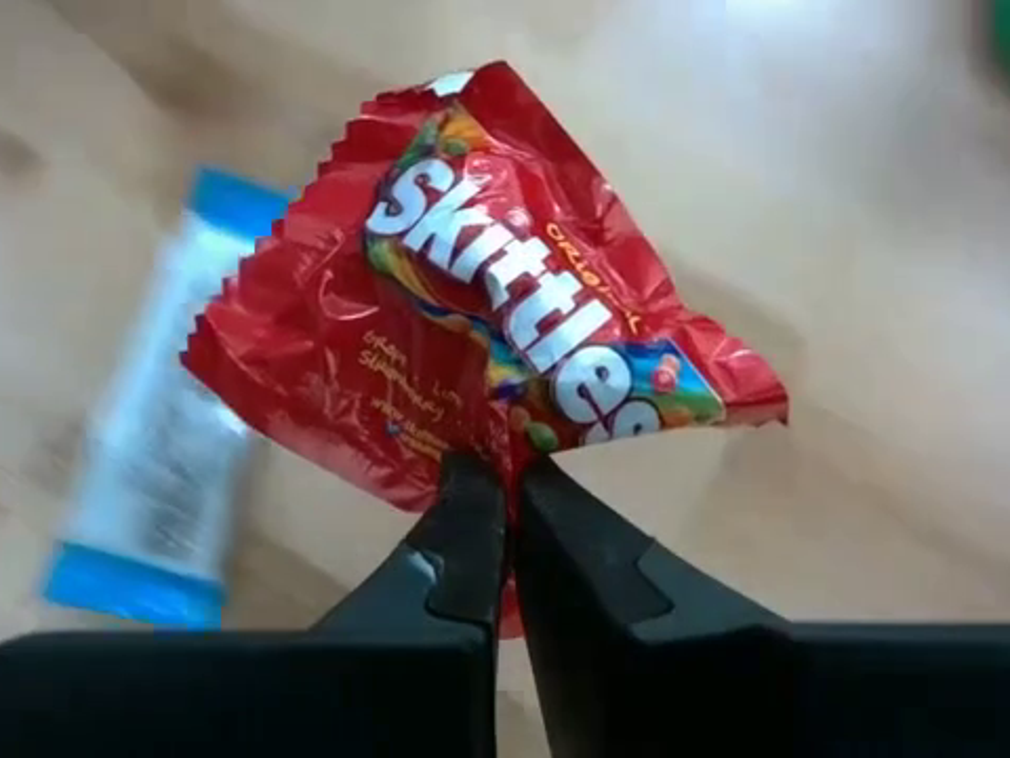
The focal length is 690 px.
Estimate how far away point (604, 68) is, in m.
0.169
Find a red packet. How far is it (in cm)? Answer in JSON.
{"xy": [489, 316], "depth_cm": 9.4}
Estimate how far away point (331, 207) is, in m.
0.107
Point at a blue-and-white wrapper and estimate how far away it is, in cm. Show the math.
Pixel: (163, 462)
Endpoints: (128, 618), (223, 171)
Apparent span = sqrt((223 - 128)^2 + (618 - 171)^2) = 457 px
Real span: about 9.4 cm
Depth = focal length * real span / apparent span = 690 * 9.4 / 457 = 14.2 cm
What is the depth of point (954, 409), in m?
0.151
